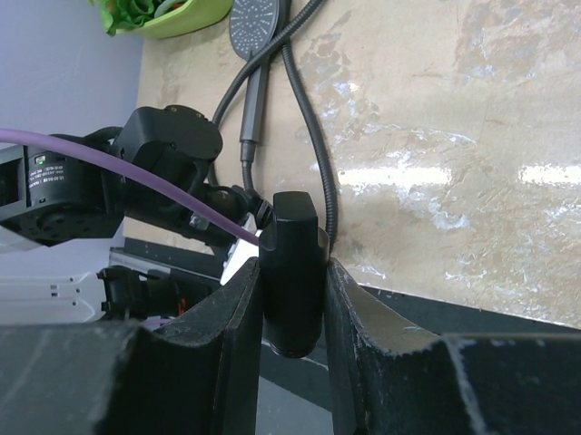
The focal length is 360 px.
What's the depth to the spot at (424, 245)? 36.5 centimeters
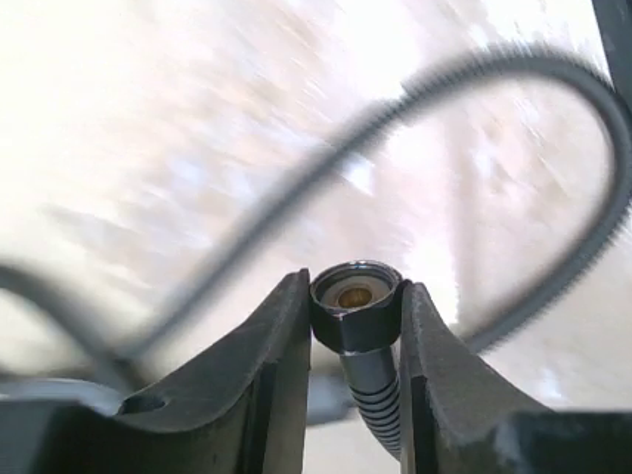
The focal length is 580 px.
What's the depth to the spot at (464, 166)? 29.9 centimeters
